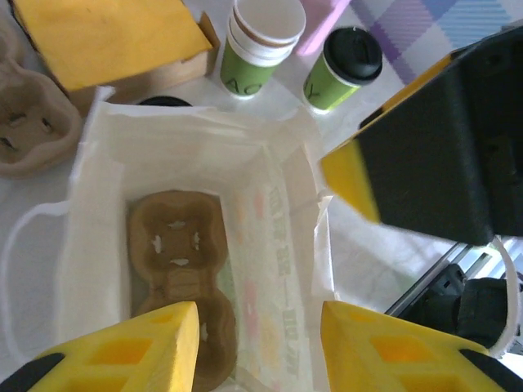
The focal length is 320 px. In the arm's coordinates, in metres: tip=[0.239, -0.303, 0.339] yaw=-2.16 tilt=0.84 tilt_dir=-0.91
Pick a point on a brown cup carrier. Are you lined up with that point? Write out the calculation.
Brown cup carrier: pixel (181, 260)
Going straight down, the gripper lands at: (168, 311)
Error right in the picture ≈ 0.010 m
Error up in the picture ≈ 0.059 m
Picture right, in the arm's axes = (cos(yaw), sin(yaw)) = (cos(-2.16), sin(-2.16)) = (-0.556, -0.831)
Picture up, in the arm's axes = (-sin(yaw), cos(yaw)) = (0.831, -0.556)
Move = error right × picture right + error up × picture up = 0.010 × (-0.556, -0.831) + 0.059 × (0.831, -0.556) = (0.043, -0.041) m
New position = tip + move = (0.239, -0.303) + (0.043, -0.041) = (0.282, -0.344) m
Distance to move = √(0.043² + (-0.041)²) = 0.059 m
Lined up (within 0.02 m)? 0.059 ≥ 0.02, so no
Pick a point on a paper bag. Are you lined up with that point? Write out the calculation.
Paper bag: pixel (204, 155)
Going straight down, the gripper lands at: (168, 311)
Error right in the picture ≈ 0.008 m
Error up in the picture ≈ 0.130 m
Picture right, in the arm's axes = (cos(yaw), sin(yaw)) = (cos(-2.16), sin(-2.16)) = (-0.556, -0.831)
Picture up, in the arm's axes = (-sin(yaw), cos(yaw)) = (0.831, -0.556)
Move = error right × picture right + error up × picture up = 0.008 × (-0.556, -0.831) + 0.130 × (0.831, -0.556) = (0.104, -0.079) m
New position = tip + move = (0.239, -0.303) + (0.104, -0.079) = (0.343, -0.382) m
Distance to move = √(0.104² + (-0.079)²) = 0.131 m
Lined up (within 0.02 m)? 0.131 ≥ 0.02, so no
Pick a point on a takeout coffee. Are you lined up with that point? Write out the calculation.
Takeout coffee: pixel (346, 69)
Going straight down, the gripper lands at: (168, 311)
Error right in the picture ≈ 0.195 m
Error up in the picture ≈ 0.297 m
Picture right, in the arm's axes = (cos(yaw), sin(yaw)) = (cos(-2.16), sin(-2.16)) = (-0.556, -0.831)
Picture up, in the arm's axes = (-sin(yaw), cos(yaw)) = (0.831, -0.556)
Move = error right × picture right + error up × picture up = 0.195 × (-0.556, -0.831) + 0.297 × (0.831, -0.556) = (0.138, -0.327) m
New position = tip + move = (0.239, -0.303) + (0.138, -0.327) = (0.377, -0.630) m
Distance to move = √(0.138² + (-0.327)²) = 0.355 m
Lined up (within 0.02 m)? 0.355 ≥ 0.02, so no
